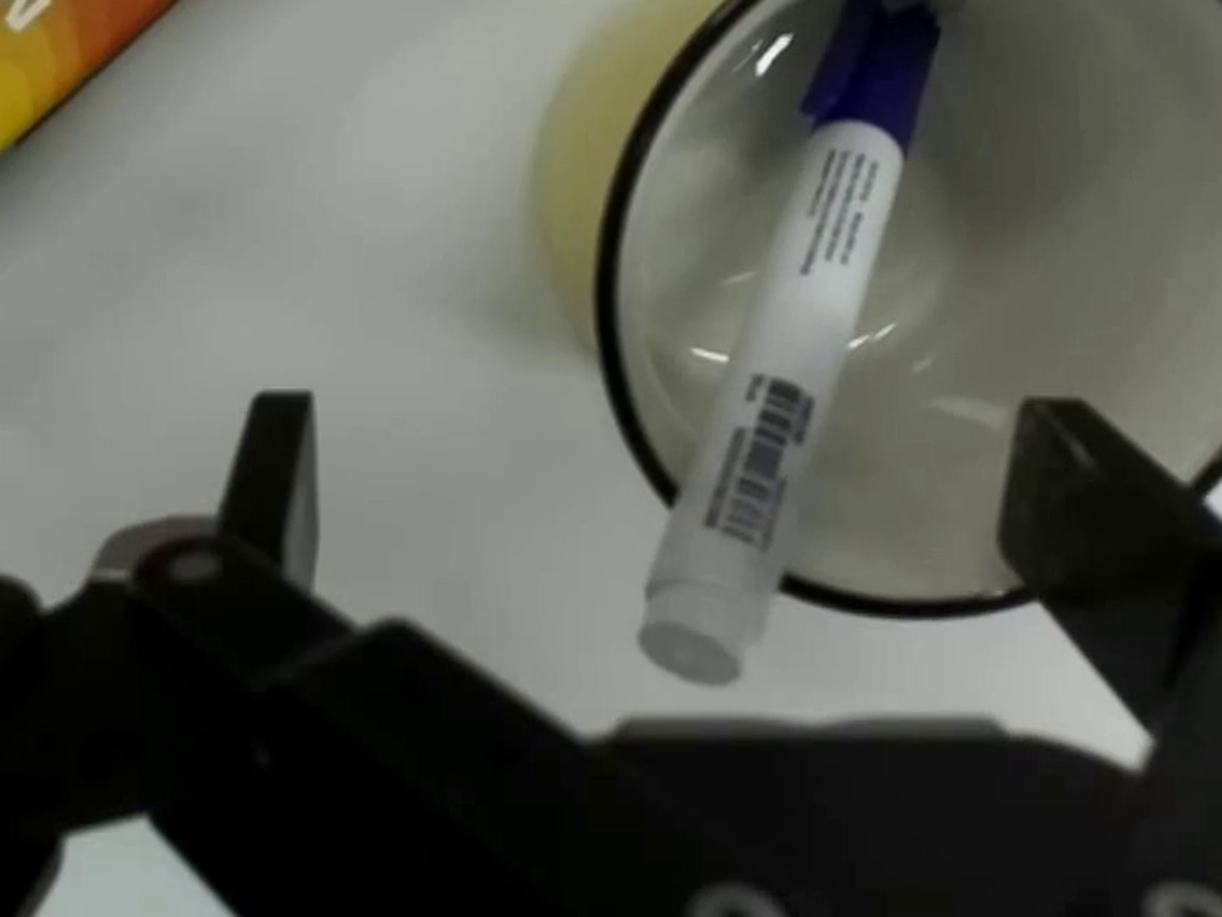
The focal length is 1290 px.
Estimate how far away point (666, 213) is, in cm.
23.9
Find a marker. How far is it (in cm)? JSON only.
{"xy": [711, 585], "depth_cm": 14.8}
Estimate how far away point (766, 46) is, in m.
0.231
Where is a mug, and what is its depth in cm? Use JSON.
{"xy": [1110, 225], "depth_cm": 19.8}
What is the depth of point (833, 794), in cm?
9.0
